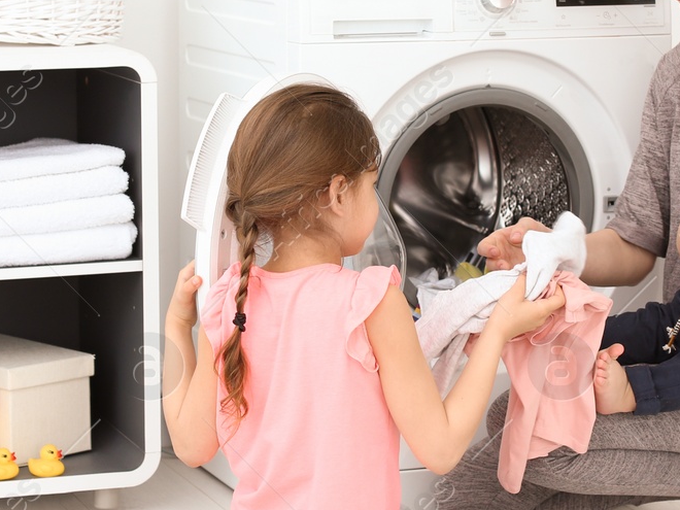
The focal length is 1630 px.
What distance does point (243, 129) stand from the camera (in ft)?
6.14

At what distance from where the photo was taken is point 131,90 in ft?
8.18

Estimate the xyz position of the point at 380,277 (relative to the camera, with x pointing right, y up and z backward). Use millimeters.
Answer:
(47, -26, -1886)

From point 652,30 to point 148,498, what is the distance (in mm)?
1098

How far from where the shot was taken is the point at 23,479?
97.5 inches

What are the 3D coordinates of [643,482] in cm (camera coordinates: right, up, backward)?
(41, -31, -224)

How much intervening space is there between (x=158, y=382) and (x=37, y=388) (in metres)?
0.19

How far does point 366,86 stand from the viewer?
234cm

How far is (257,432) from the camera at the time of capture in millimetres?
1955

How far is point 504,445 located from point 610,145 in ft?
1.89

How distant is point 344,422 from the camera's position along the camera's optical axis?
1.92m

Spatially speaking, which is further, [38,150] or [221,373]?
[38,150]

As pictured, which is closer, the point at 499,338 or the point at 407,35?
the point at 499,338

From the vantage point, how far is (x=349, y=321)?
6.15 ft

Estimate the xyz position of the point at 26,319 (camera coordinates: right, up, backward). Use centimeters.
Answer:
(-55, -11, -286)

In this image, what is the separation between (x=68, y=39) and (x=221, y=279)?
0.69 meters

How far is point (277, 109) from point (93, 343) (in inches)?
41.3

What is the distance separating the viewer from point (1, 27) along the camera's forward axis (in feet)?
7.92

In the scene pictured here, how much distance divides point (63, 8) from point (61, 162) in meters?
0.23

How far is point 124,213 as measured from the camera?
247 cm

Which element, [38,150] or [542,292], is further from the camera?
[38,150]
